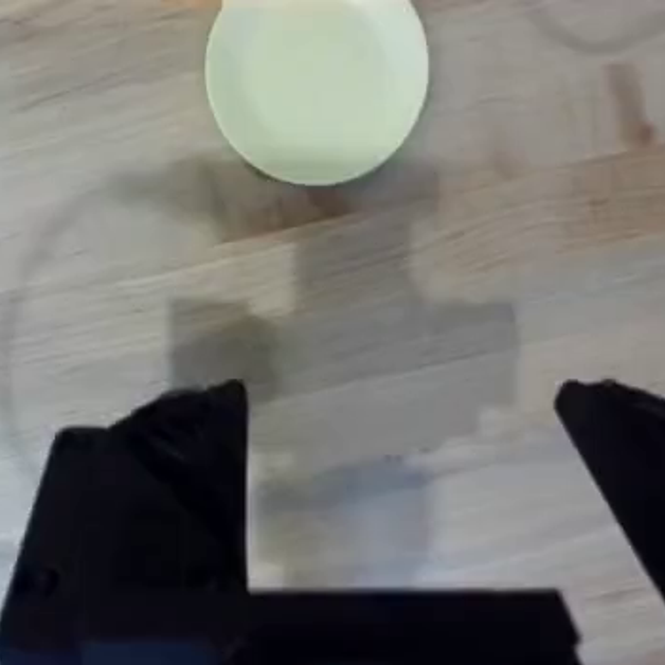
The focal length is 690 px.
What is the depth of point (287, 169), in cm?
36.7
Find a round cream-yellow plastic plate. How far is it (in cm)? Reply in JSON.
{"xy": [317, 63], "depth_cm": 35.9}
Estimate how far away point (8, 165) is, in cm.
36.9
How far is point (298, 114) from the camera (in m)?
0.36
